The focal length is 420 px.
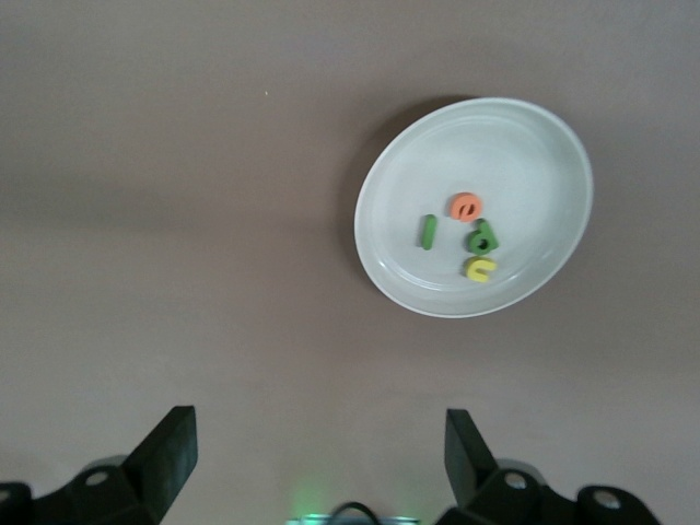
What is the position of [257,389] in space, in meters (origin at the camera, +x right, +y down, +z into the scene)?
(-0.105, 0.139, 0.468)

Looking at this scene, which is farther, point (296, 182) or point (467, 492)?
point (296, 182)

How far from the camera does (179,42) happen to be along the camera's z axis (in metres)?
0.30

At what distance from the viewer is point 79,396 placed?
45.7cm

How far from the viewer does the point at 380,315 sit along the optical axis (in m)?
0.43

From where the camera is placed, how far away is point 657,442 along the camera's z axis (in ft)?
1.83

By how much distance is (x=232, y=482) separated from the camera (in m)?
0.55

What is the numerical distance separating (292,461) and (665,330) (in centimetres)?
46.0

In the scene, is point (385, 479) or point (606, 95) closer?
point (606, 95)

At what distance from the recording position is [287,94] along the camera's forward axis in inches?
12.48

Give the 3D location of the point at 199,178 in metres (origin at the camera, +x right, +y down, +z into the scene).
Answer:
(-0.125, -0.070, 0.345)

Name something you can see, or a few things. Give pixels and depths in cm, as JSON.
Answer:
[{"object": "beige plate", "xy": [525, 142], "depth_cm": 33.9}]

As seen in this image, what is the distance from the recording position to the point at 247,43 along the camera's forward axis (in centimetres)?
29.9

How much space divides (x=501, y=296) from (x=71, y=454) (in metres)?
0.53

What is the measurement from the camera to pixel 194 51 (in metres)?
0.30

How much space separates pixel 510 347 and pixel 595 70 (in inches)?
10.84

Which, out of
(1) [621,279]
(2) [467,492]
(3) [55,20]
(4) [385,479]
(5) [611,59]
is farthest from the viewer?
(4) [385,479]

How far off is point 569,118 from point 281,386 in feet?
1.25
